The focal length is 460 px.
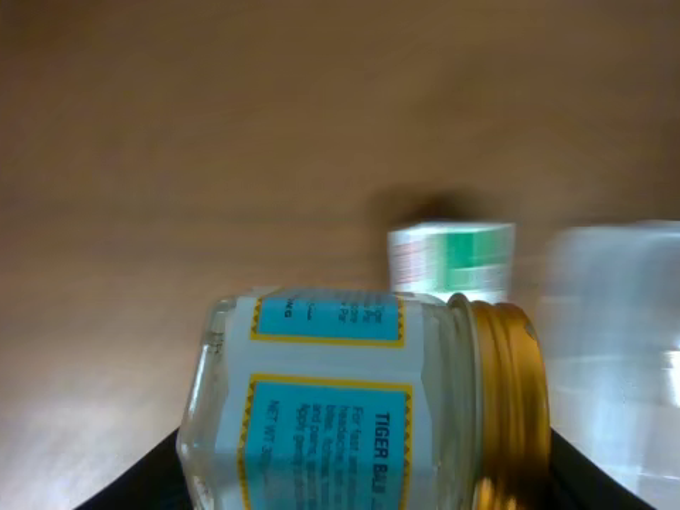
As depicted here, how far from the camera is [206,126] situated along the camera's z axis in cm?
28.2

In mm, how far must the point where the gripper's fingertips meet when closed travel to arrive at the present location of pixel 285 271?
201

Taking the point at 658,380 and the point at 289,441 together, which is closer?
the point at 289,441

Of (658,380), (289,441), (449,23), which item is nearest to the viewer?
(289,441)

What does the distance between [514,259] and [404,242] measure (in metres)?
0.08

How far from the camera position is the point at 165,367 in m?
0.30

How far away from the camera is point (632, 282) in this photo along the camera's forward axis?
0.28 metres

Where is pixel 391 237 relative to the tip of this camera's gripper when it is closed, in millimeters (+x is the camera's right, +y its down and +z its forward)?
(28, -45, 190)

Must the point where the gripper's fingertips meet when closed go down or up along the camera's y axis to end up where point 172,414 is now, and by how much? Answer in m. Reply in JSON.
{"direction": "down", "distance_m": 0.071}

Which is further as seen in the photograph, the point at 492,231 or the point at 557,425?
the point at 557,425

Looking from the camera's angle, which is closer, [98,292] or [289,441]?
[289,441]

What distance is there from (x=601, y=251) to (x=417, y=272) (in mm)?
124

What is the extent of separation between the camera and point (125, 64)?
28.0 centimetres

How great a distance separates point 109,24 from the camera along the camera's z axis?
27.7 centimetres

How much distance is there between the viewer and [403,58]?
0.27 m

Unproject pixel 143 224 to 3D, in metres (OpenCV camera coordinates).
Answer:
(-0.121, -0.019, 0.292)

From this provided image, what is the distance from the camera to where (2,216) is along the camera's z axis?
0.968 ft

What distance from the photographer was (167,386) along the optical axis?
0.30 m

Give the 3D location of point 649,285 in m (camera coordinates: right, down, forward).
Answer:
(0.198, 0.019, 0.281)

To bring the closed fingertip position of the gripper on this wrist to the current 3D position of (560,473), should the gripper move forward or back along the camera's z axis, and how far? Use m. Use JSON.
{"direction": "back", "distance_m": 0.034}

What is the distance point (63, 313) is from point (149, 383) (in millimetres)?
70

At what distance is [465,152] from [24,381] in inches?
12.53

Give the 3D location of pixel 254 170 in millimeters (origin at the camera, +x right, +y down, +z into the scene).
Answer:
(-52, -51, 284)

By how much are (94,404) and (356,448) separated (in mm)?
305

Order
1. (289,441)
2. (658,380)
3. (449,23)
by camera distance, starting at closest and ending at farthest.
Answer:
(289,441) → (449,23) → (658,380)

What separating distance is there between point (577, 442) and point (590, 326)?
8.0cm

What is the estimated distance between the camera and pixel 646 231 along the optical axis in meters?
0.28
